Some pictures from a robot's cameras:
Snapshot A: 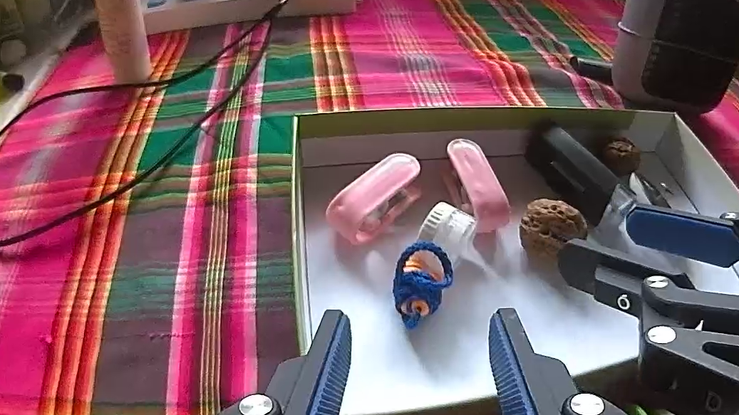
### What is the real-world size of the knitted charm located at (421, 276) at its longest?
3.2 centimetres.

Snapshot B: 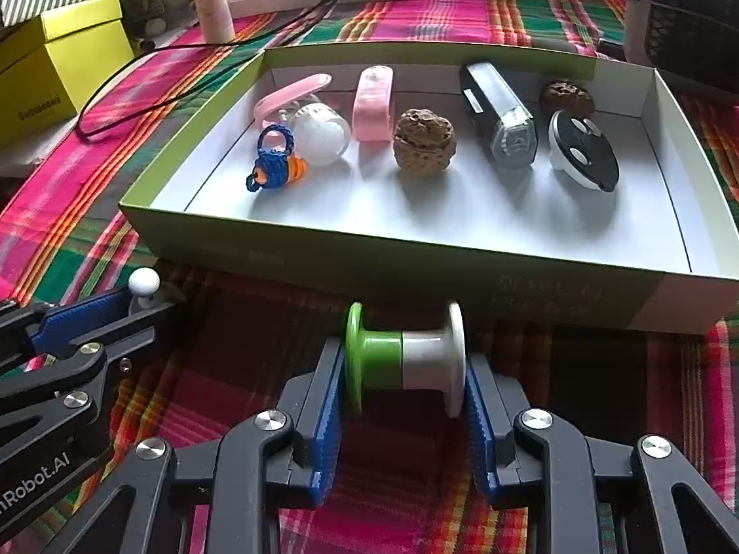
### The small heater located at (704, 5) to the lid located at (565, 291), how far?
23.1 centimetres.

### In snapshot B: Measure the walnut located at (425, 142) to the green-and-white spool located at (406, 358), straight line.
9.8 centimetres.

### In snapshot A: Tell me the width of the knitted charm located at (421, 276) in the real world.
2.1 centimetres.

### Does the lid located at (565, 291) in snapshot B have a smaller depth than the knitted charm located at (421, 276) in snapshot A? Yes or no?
Yes.

